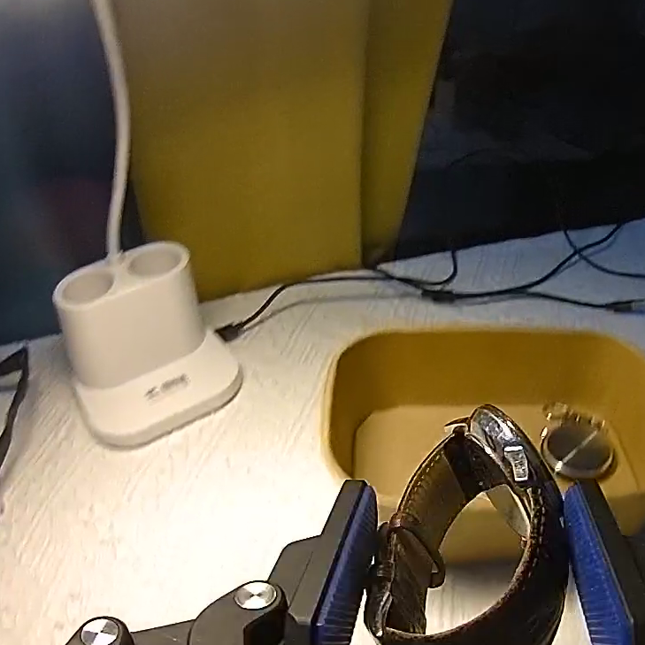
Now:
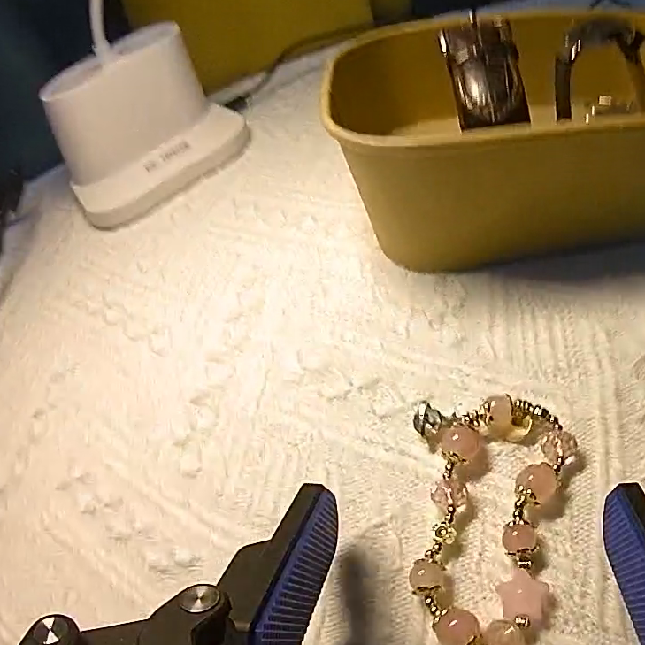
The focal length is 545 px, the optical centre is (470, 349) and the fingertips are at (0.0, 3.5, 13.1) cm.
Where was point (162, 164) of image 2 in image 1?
[161, 394]
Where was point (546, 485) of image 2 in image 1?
out of view
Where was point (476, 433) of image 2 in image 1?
out of view
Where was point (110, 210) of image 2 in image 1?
[114, 434]
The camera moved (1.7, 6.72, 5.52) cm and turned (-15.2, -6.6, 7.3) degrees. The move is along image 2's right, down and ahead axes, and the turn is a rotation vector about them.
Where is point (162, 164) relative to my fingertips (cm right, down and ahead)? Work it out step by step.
Match in image 1: (161, 394)
Lens distortion: too large to triangulate
Depth ≈ 24.3 cm
Right of the camera ≈ -16.3 cm
Down from the camera ≈ -9.8 cm
Offset = (right, down, depth) - fingertips = (-16.3, -9.8, 24.3) - (0.0, 3.5, 13.1) = (-16.3, -13.3, 11.2) cm
Between the fingers? no
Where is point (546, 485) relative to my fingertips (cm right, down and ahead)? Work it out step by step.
Match in image 1: out of view, so can't triangulate
Depth ≈ 12.8 cm
Right of the camera = (x - centre x) × depth / focal length = (546 - 470) × 12.8 / 545 = 1.8 cm
Down from the camera = (y - centre y) × depth / focal length = (485 - 349) × 12.8 / 545 = 3.2 cm
Offset = (right, down, depth) - fingertips = (1.8, 3.2, 12.8) - (0.0, 3.5, 13.1) = (1.8, -0.3, -0.3) cm
Between the fingers? yes
